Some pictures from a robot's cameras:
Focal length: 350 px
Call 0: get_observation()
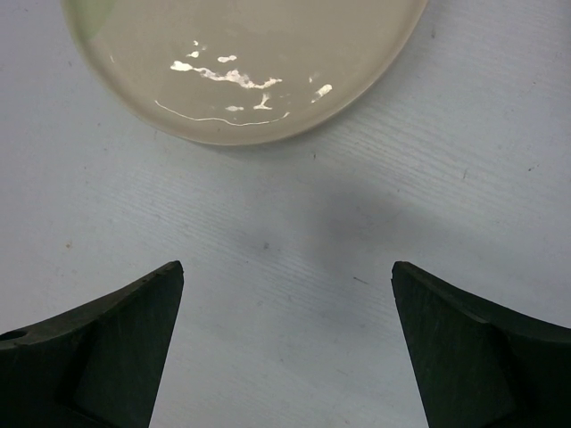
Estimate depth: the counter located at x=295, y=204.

approximately 21.8cm

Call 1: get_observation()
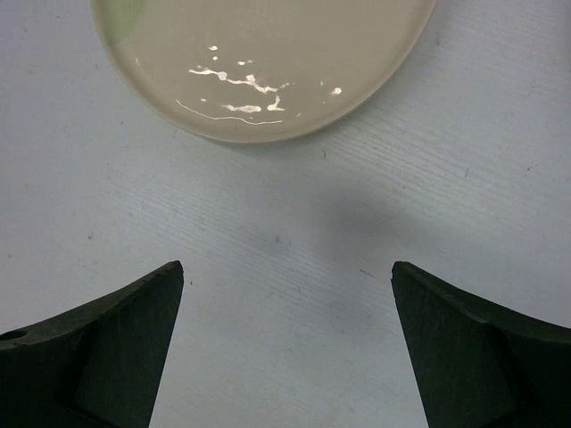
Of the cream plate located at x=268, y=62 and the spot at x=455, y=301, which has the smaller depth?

the spot at x=455, y=301

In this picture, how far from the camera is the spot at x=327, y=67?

approximately 21.8cm

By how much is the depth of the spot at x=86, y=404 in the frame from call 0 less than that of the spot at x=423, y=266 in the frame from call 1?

14.2cm

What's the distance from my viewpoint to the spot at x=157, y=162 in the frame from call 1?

approximately 24.6cm

